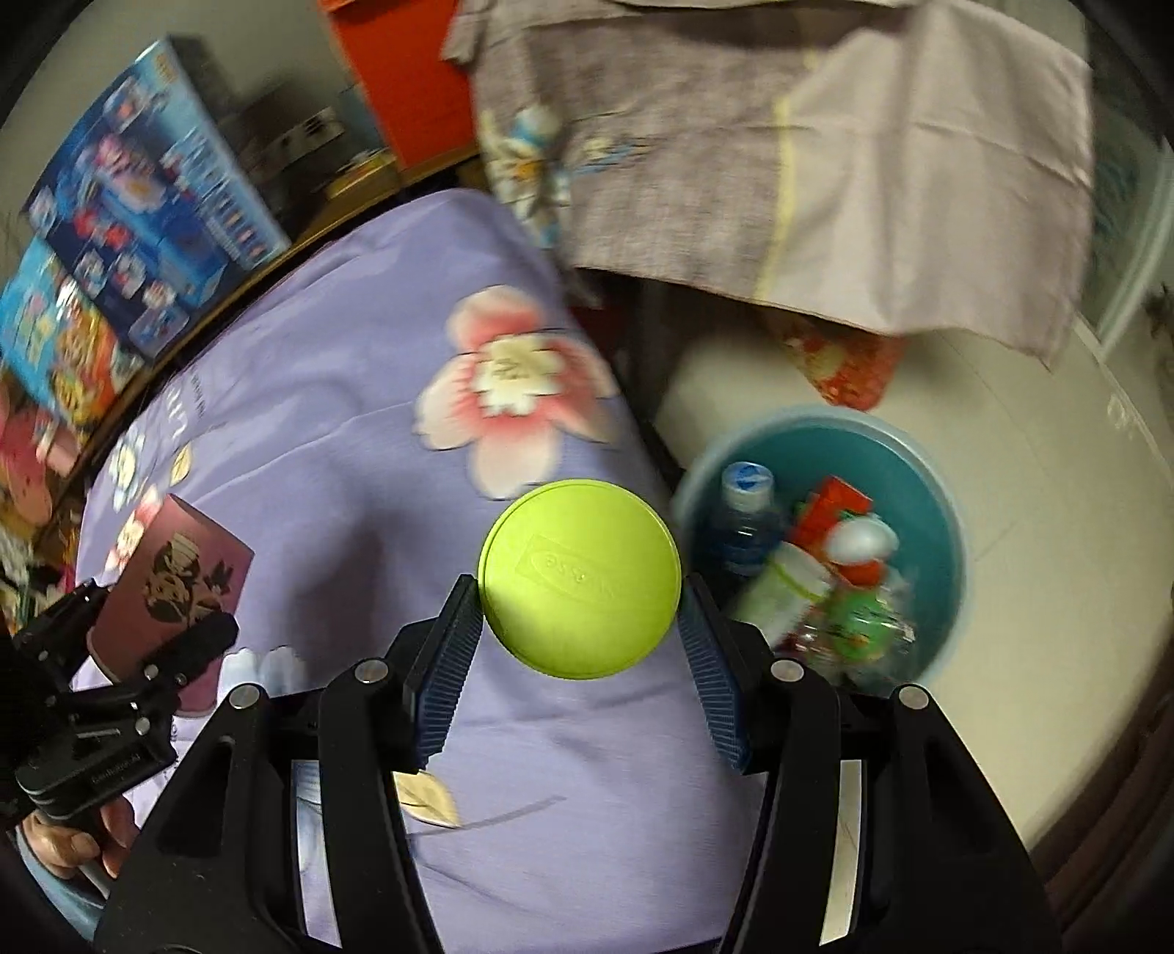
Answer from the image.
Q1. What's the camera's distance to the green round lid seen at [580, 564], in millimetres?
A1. Depth: 116 millimetres.

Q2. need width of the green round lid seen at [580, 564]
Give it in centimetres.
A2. 5.4 centimetres, roughly.

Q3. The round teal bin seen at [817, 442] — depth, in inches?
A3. Approximately 12.9 inches.

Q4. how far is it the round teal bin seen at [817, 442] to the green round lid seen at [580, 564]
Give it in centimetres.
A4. 28.9 centimetres

